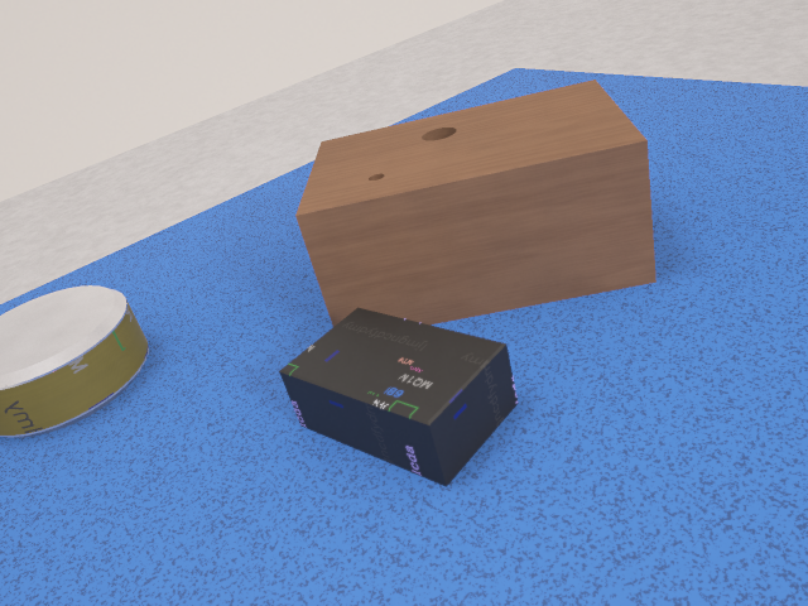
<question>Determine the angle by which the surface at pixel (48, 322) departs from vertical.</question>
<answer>90°</answer>
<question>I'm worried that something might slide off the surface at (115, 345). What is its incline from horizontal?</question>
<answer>90°</answer>
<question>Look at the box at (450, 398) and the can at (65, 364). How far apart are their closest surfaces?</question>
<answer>10.5 cm</answer>
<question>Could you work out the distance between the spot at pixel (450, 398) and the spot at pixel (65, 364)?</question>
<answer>18.3 cm</answer>
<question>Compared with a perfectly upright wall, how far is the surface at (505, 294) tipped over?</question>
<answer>0°</answer>
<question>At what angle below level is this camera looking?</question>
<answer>30°</answer>
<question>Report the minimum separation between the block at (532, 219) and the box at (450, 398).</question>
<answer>2.1 cm</answer>
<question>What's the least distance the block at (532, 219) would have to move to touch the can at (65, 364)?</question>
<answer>9.9 cm</answer>
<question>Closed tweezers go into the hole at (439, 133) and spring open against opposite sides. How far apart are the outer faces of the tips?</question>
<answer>1.7 cm</answer>
